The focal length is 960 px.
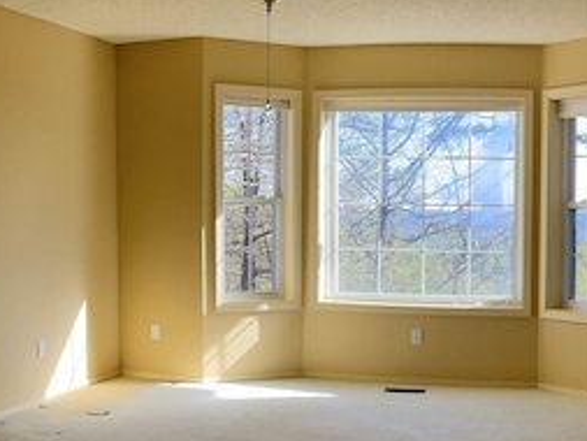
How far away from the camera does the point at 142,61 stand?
7185mm

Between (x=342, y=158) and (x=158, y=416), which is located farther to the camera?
(x=342, y=158)

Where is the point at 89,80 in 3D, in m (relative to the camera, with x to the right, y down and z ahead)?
(-1.38, -0.95, 6.95)

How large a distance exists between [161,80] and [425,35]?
6.27ft

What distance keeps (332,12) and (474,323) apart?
2.43 meters

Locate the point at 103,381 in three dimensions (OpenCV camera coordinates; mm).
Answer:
(-1357, 1170, 7019)

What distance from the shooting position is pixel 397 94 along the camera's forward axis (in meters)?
7.00

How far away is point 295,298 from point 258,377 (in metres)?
0.65

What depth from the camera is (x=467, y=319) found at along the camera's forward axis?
22.5ft

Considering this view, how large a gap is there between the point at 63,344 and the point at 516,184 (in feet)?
10.9

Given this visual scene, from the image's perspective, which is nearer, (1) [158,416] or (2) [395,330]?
(1) [158,416]

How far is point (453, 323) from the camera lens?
6.87 m

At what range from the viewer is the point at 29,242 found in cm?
623

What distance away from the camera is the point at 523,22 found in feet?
19.7

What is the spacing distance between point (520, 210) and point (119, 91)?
303 centimetres

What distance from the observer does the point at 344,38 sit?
22.4 feet

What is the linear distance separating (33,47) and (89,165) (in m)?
0.95

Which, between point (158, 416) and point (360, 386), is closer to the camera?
point (158, 416)

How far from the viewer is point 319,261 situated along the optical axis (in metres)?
7.21

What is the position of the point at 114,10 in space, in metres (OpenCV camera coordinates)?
(-1.04, -1.23, 6.03)

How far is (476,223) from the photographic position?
694 cm
